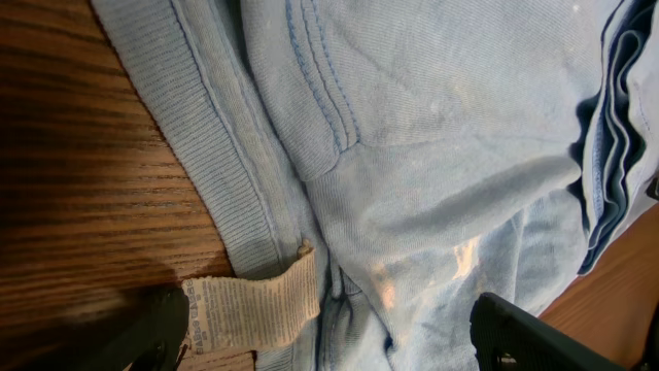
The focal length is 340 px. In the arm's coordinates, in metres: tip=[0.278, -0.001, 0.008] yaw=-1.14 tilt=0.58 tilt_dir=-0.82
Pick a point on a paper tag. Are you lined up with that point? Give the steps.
Paper tag: pixel (250, 314)
Going straight down, the gripper lands at: (294, 270)
Offset right in the image ≈ -0.015 m
Offset up in the image ≈ -0.012 m
Image right, in the arm's axes = (cos(yaw), sin(yaw)) = (cos(-1.14), sin(-1.14)) = (0.418, -0.909)
Image up, in the arm's axes = (-sin(yaw), cos(yaw)) = (0.909, 0.418)
Move = offset right * image right + offset up * image up = -0.015 * (0.418, -0.909) + (-0.012) * (0.909, 0.418) = (-0.017, 0.009) m
Goal = tip + move = (0.278, -0.001) + (-0.017, 0.009) = (0.261, 0.008) m
Distance to move = sqrt((-0.017)^2 + 0.009^2) = 0.019 m
Lined up (within 0.02 m)? 0.019 < 0.02, so yes
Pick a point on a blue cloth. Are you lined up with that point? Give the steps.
Blue cloth: pixel (419, 133)
Going straight down, the gripper lands at: (294, 270)
Offset right in the image ≈ 0.053 m
Offset up in the image ≈ 0.044 m
Image right, in the arm's axes = (cos(yaw), sin(yaw)) = (cos(-1.14), sin(-1.14)) = (0.418, -0.909)
Image up, in the arm's axes = (-sin(yaw), cos(yaw)) = (0.909, 0.418)
Move = offset right * image right + offset up * image up = 0.053 * (0.418, -0.909) + 0.044 * (0.909, 0.418) = (0.062, -0.030) m
Goal = tip + move = (0.278, -0.001) + (0.062, -0.030) = (0.340, -0.031) m
Distance to move = sqrt(0.062^2 + (-0.030)^2) = 0.069 m
Lined up (within 0.02 m)? 0.069 >= 0.02, so no
